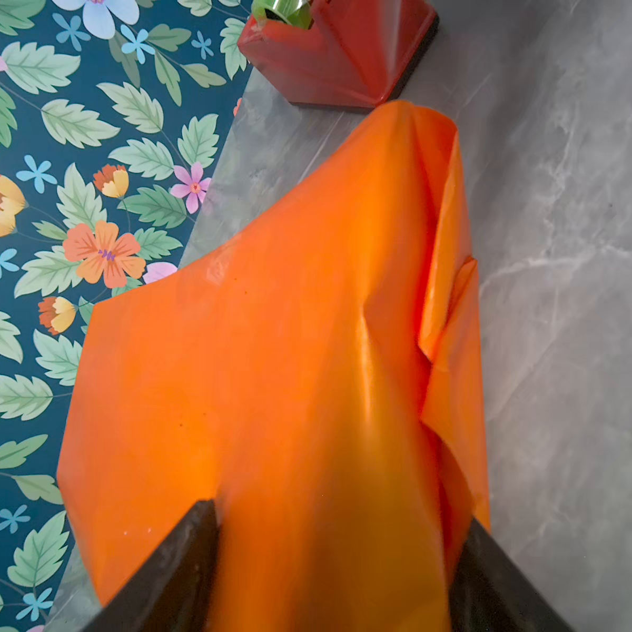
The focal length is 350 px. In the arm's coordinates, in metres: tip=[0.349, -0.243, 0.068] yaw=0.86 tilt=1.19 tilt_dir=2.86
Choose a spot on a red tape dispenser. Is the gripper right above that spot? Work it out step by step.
Red tape dispenser: at (345, 62)
Going straight down, the gripper lands at: (327, 525)
Error right in the image ≈ 0.010 m
Error up in the image ≈ 0.225 m
Image right, in the arm's axes = (cos(yaw), sin(yaw)) = (cos(0.86), sin(0.86)) = (0.652, 0.758)
Image up, in the arm's axes = (-sin(yaw), cos(yaw)) = (-0.758, 0.652)
Move = error right × image right + error up × image up = 0.010 × (0.652, 0.758) + 0.225 × (-0.758, 0.652) = (-0.164, 0.154) m
New position = tip + move = (0.349, -0.243) + (-0.164, 0.154) = (0.185, -0.089) m
Distance to move = √((-0.164)² + 0.154²) = 0.225 m
Lined up (within 0.02 m)? 0.225 ≥ 0.02, so no
